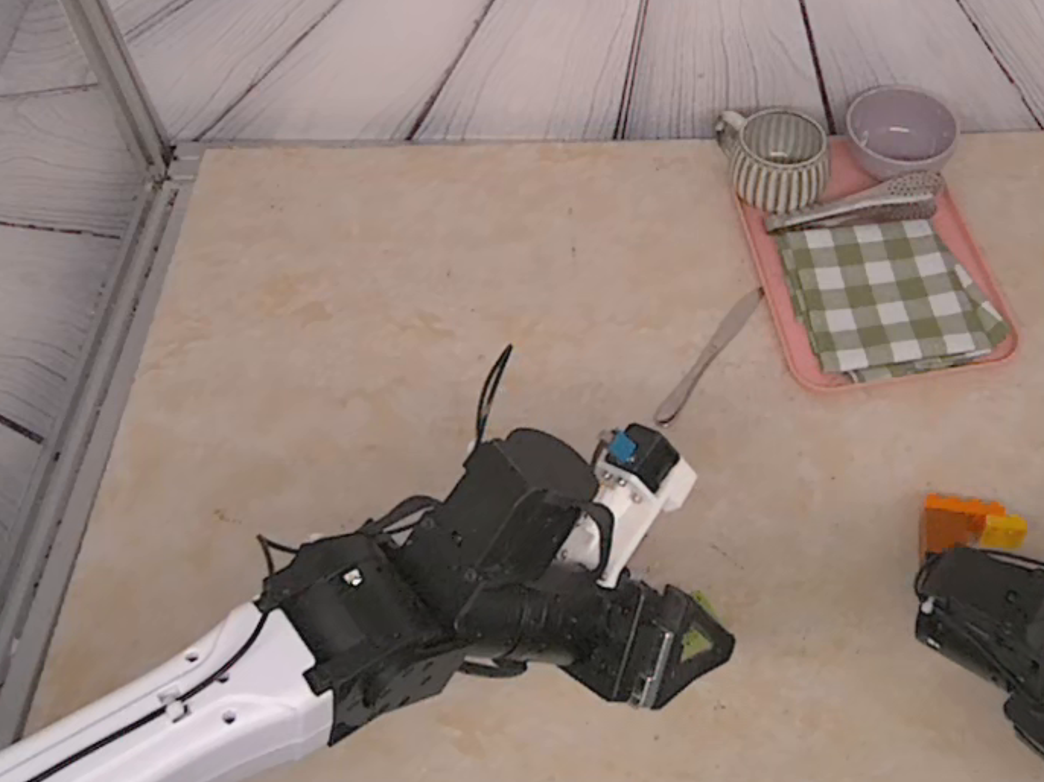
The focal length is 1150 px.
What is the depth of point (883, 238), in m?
1.130
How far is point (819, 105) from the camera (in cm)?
124.0
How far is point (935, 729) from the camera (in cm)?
84.7
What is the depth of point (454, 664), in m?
0.569
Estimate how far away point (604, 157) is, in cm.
123.4
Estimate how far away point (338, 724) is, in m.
0.530
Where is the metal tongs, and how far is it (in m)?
(886, 201), 1.126 m
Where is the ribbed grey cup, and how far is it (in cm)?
(779, 158), 112.9 cm
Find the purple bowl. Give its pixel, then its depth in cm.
(895, 133), 120.5 cm
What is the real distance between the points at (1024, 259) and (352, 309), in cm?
65.9
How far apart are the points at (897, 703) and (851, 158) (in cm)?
53.7
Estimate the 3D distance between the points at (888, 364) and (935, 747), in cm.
32.6
